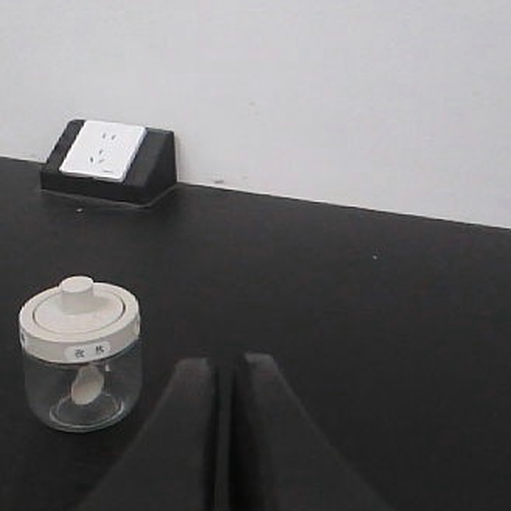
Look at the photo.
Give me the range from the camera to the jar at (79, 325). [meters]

~0.499 m

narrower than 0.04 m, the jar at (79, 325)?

no

